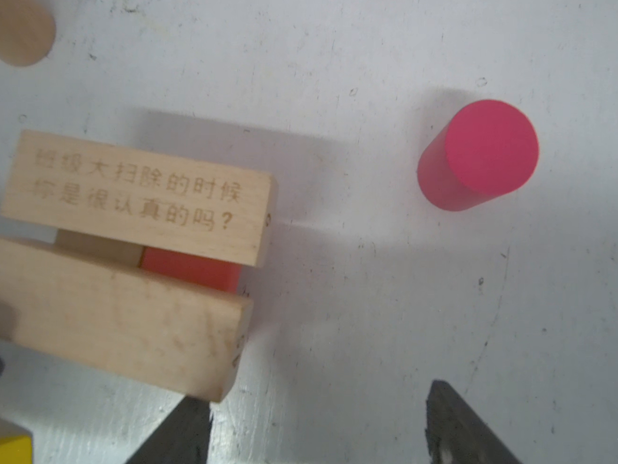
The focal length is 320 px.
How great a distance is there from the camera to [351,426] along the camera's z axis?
120mm

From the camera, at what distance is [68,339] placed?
0.284 feet

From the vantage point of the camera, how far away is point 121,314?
8.6 cm

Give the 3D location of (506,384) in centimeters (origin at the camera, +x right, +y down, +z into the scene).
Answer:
(7.5, 5.4, 12.0)

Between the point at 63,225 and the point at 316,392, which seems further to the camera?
the point at 316,392

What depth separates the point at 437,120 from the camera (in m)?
0.132

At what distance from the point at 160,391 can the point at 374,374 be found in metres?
0.083

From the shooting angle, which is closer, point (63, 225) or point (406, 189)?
point (63, 225)

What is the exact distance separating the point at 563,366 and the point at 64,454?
19.4cm

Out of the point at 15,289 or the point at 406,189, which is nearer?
the point at 15,289

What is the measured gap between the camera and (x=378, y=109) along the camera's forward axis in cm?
13.3

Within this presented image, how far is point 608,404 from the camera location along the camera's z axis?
118mm

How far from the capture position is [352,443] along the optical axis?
0.119 m

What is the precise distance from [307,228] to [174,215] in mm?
55

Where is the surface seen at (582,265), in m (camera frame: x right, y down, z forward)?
(0.108, 0.012, 0.124)

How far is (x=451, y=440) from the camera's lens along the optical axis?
0.080m

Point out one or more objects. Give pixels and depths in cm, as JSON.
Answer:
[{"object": "red block", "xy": [191, 272], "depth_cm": 10.0}, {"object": "red cylinder", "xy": [480, 154], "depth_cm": 10.1}]

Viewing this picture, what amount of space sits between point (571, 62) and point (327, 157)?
0.110 metres
